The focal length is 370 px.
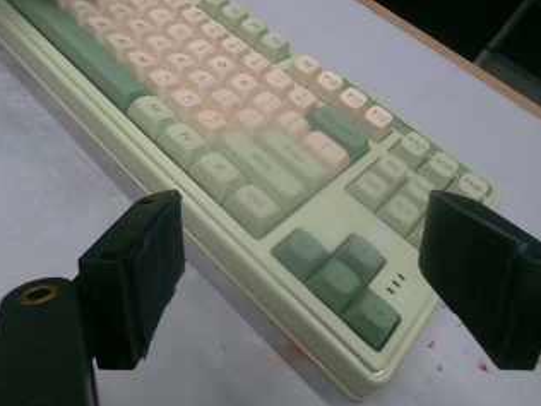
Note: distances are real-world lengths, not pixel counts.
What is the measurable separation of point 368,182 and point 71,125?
0.159 metres

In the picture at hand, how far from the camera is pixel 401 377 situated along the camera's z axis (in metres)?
0.162

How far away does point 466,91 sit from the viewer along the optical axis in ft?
1.225

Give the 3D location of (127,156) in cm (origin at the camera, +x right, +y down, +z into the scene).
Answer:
(-6.8, -2.2, 17.8)

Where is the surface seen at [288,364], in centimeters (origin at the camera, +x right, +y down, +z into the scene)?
(0.7, 6.6, 15.2)

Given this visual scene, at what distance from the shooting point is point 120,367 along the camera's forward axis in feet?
0.233

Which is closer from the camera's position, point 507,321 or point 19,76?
point 507,321

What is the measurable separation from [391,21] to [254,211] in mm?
401

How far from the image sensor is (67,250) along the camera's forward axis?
15.5 cm

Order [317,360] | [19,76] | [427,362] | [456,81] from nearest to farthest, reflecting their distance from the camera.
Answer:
[317,360], [427,362], [19,76], [456,81]

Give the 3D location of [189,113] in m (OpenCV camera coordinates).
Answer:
(-0.041, -0.045, 0.188)

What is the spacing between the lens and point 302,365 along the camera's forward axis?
0.153m

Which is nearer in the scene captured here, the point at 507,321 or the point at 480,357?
the point at 507,321

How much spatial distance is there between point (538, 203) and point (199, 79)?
26.7 cm

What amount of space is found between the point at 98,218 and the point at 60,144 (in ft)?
0.165

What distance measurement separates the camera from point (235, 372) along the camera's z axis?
0.144 m

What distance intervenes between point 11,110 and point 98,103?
50 mm

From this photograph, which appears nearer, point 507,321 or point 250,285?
point 507,321

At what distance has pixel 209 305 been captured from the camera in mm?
158

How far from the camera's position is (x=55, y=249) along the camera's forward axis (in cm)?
15.4

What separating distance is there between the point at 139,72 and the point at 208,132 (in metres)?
0.055

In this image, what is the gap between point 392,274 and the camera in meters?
0.166

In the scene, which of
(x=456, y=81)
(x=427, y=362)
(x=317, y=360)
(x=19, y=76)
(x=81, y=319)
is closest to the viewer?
(x=81, y=319)
